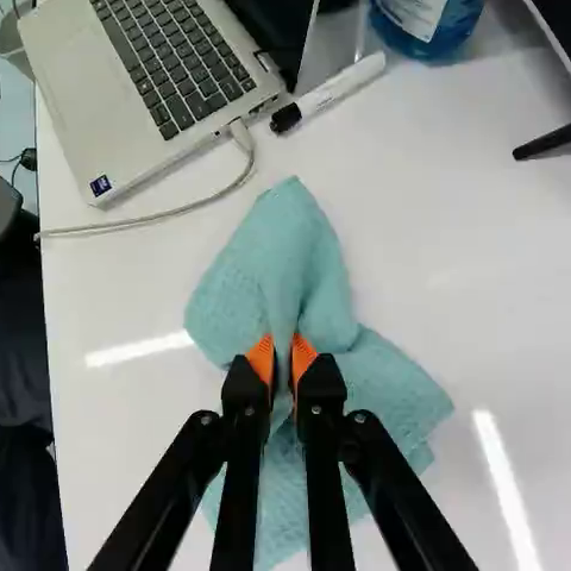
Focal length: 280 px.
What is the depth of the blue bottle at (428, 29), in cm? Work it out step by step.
Real size: about 8.5 cm
Edge pixels: (375, 29), (472, 29)
Size in the image = 472 - 375 = 97 px
Distance = focal length * real size / size in the image = 280 * 8.5 / 97 = 24.5 cm
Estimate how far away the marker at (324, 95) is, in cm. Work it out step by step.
Real size: about 12.0 cm
Edge pixels: (271, 129), (385, 58)
Size in the image = sqrt((385 - 271)^2 + (129 - 58)^2) = 134 px
Distance = focal length * real size / size in the image = 280 * 12.0 / 134 = 25.1 cm
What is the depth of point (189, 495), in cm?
10.6
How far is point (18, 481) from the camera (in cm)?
46.3
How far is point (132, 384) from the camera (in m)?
0.23
